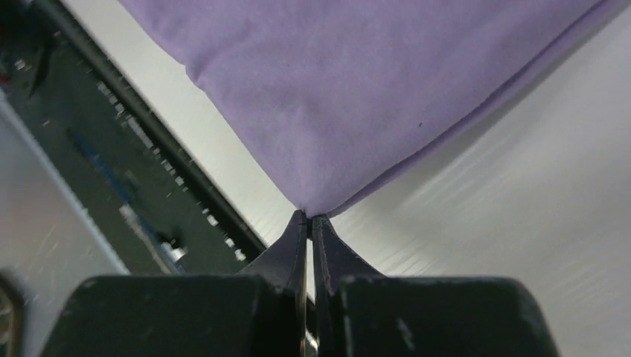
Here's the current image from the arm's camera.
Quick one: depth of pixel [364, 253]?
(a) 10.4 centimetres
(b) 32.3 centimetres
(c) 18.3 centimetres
c
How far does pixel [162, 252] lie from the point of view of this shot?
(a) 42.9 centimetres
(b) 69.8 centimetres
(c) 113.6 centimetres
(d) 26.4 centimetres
d
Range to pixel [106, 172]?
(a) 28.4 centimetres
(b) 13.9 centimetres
a
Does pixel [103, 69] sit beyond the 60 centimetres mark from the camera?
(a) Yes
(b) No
b
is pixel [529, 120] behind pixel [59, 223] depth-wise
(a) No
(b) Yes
a
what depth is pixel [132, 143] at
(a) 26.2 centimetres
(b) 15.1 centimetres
a
